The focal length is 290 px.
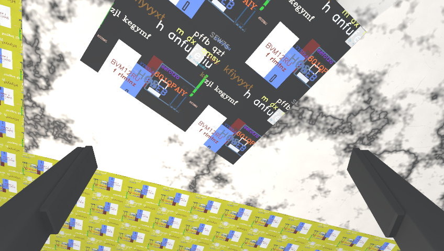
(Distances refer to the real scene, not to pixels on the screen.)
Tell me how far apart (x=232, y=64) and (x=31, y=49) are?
259 mm

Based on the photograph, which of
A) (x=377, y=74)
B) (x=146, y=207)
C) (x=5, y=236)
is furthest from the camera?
(x=146, y=207)

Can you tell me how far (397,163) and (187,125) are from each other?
0.321 metres

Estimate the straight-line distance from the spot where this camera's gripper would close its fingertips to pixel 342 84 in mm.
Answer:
308

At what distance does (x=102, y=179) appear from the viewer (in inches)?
56.51

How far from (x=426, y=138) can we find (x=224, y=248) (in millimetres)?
1442

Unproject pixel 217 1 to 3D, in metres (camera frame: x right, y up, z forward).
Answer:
(-0.004, 0.101, 0.239)

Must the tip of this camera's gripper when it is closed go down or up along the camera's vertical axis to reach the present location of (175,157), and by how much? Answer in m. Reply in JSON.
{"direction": "down", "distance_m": 0.035}

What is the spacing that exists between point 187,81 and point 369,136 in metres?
0.275

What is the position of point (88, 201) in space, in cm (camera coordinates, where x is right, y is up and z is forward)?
(-68.4, -39.1, 150.0)

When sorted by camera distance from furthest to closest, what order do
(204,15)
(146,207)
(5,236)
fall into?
(146,207) → (204,15) → (5,236)

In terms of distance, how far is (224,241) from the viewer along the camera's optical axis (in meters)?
1.621

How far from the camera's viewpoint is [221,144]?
0.301 meters

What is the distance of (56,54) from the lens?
13.98 inches

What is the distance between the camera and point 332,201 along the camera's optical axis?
17.97 inches

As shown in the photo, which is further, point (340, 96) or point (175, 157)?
point (175, 157)

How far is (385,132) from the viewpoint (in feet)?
1.307

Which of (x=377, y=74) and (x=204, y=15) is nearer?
(x=204, y=15)

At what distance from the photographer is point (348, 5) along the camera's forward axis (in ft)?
1.067

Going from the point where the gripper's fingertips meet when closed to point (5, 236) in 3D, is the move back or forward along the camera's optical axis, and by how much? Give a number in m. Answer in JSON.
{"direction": "back", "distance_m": 0.038}

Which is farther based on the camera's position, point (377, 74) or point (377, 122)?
point (377, 122)

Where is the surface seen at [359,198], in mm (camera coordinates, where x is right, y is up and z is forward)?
(213, -112, 452)

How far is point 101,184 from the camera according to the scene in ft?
4.754

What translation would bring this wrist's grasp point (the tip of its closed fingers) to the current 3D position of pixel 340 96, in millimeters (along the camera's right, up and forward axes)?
(151, 50, 268)

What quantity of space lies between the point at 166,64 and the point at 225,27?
0.062m

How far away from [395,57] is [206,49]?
24.2cm

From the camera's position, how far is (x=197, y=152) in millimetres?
417
